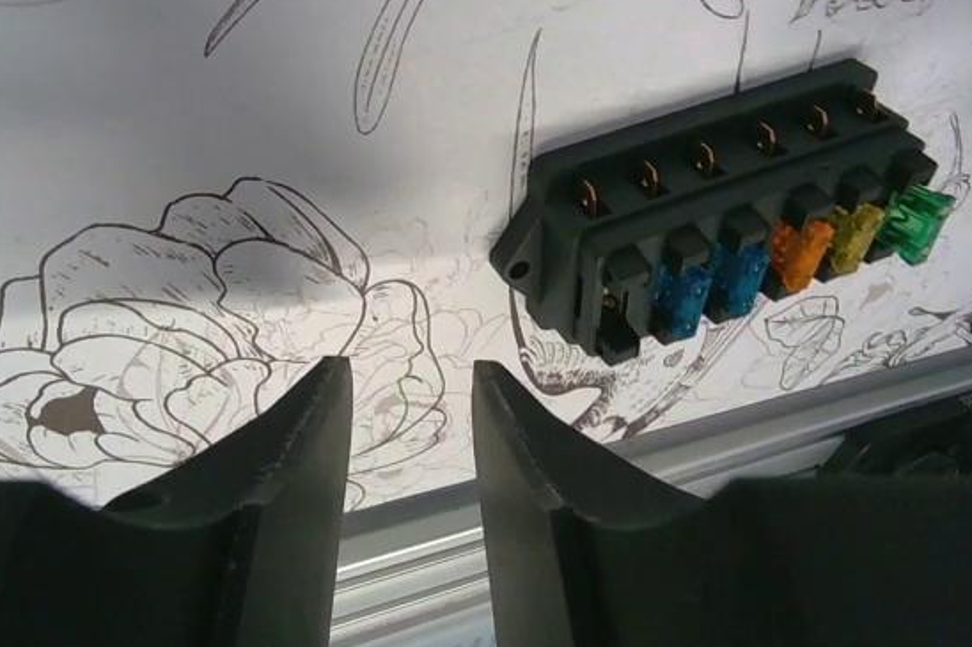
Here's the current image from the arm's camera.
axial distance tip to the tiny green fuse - 1.5 in
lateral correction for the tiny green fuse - right by 5.0 in
